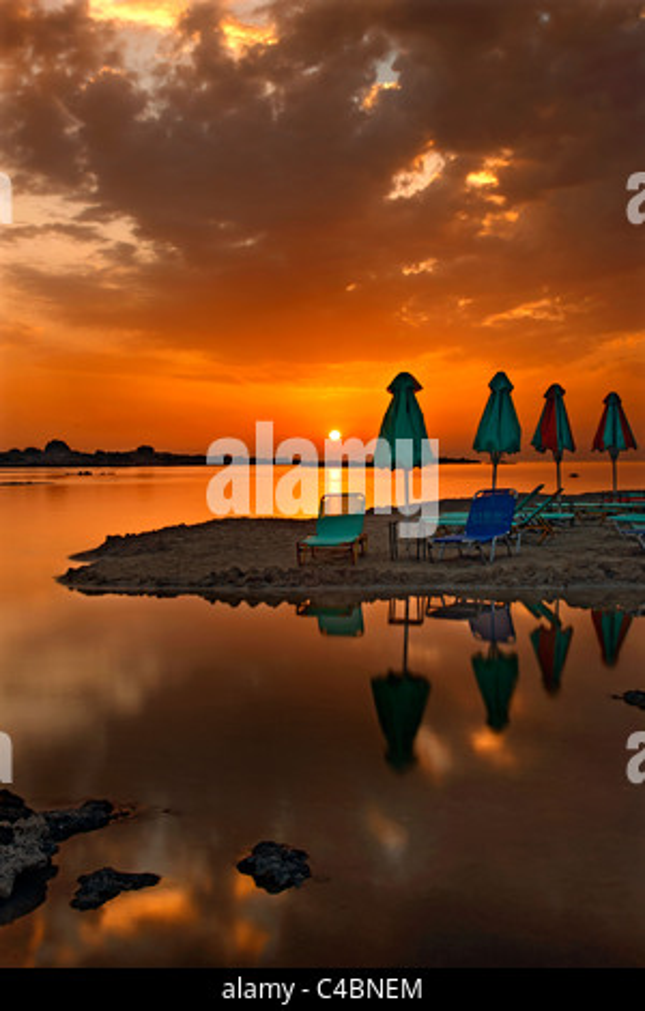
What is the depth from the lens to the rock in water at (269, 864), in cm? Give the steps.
Edge pixels: (236, 867), (310, 867)
Real size across the line of sight ~ 33.6 cm
Apparent size = 310 - 236 = 74 px
Focal length ~ 810 px
Depth = focal length * real size / apparent size = 810 * 33.6 / 74 = 367.8 cm
